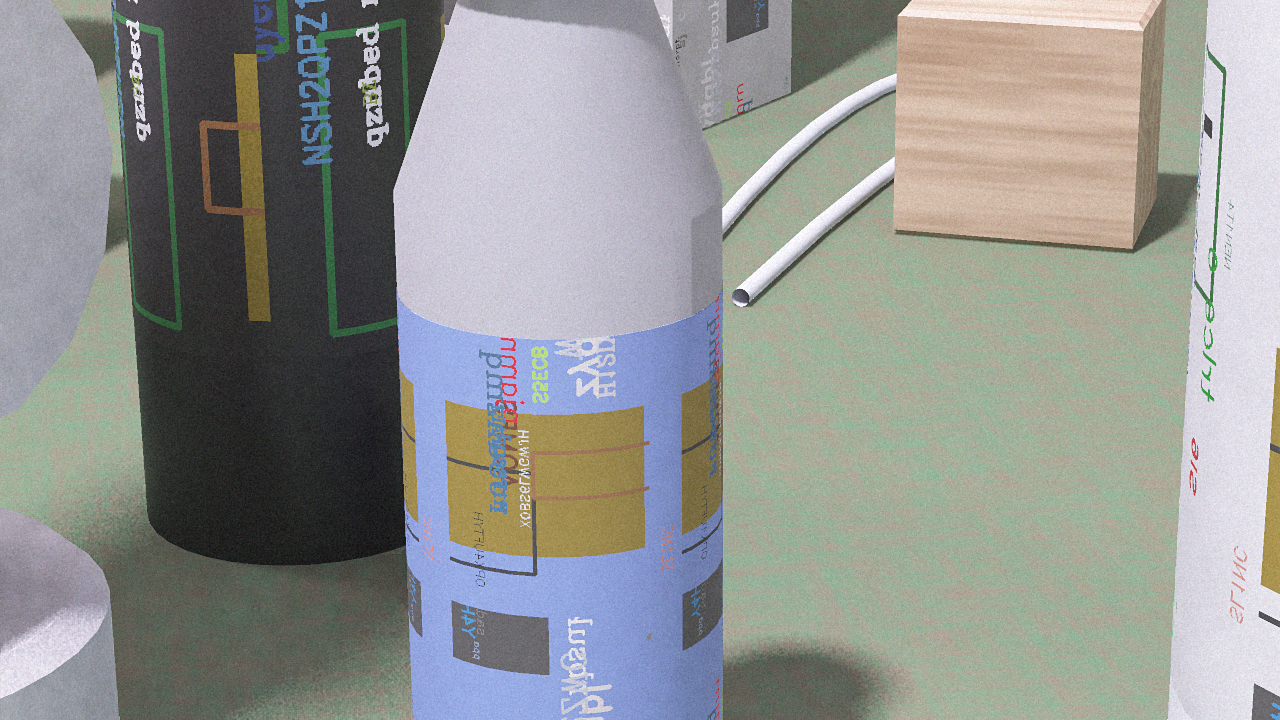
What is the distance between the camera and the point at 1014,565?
21.89 inches

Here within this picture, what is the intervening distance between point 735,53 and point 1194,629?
0.449 metres

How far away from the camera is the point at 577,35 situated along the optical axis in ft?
1.345

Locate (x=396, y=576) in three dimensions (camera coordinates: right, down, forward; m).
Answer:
(-0.044, 0.040, 0.554)

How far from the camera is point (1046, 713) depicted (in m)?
0.500

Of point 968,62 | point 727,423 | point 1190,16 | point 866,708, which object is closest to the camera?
point 866,708

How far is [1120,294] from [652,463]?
0.971 ft

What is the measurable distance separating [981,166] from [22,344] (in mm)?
339

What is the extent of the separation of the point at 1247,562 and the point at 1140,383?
256 mm

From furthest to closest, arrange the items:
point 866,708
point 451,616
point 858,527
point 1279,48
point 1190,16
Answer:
point 1190,16 → point 858,527 → point 866,708 → point 451,616 → point 1279,48

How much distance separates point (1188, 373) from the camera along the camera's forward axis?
40.8 centimetres

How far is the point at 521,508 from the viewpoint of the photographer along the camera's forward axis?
1.391ft

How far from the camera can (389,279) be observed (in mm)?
548

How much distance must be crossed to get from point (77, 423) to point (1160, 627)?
0.231 metres

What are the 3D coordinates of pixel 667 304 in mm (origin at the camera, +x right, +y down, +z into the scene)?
(4, -8, 419)

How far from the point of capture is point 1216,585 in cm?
39.8

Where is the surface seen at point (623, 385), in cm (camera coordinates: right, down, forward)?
(-0.2, 0.4, 41.9)

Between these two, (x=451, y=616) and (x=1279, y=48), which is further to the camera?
(x=451, y=616)

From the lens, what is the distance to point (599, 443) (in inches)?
16.56

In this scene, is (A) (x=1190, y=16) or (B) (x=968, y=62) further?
(A) (x=1190, y=16)

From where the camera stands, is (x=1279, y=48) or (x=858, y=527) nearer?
(x=1279, y=48)

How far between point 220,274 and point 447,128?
0.441ft

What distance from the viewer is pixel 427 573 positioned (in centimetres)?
43.8
